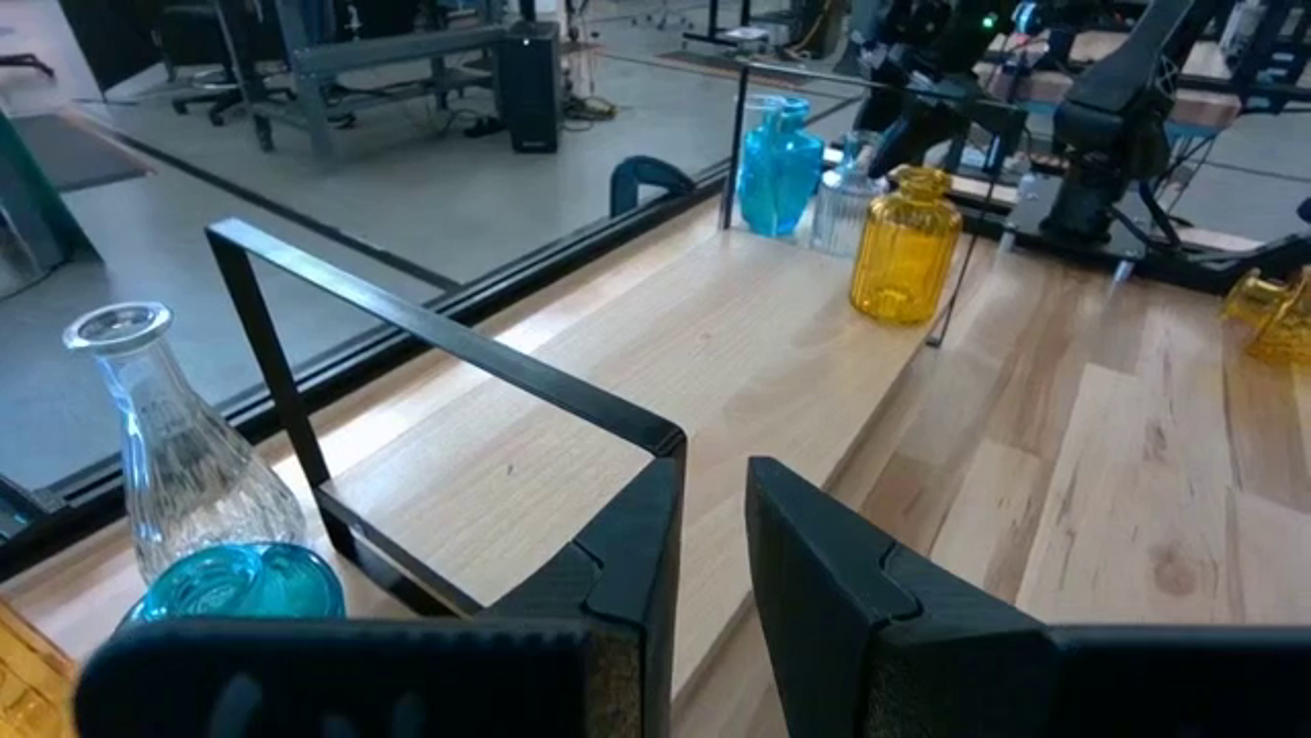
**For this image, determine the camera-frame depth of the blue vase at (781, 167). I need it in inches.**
Estimated at 25.1 in.

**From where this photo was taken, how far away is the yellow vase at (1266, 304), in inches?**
The depth is 20.4 in.

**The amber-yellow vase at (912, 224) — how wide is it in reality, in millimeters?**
60 mm, roughly.

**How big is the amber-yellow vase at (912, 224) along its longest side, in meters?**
It's 0.102 m long.

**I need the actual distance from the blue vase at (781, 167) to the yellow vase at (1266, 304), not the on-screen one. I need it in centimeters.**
Around 40.8 cm.

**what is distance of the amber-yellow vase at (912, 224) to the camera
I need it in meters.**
I'd estimate 0.432 m.

